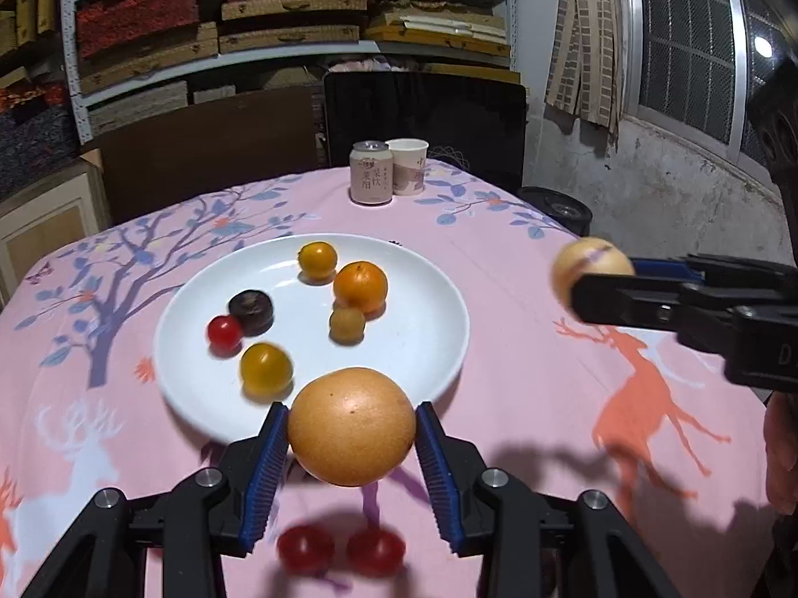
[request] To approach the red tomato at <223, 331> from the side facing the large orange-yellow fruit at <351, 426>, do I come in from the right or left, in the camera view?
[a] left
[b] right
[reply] b
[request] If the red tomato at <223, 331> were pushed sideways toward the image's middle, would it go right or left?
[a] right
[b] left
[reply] a
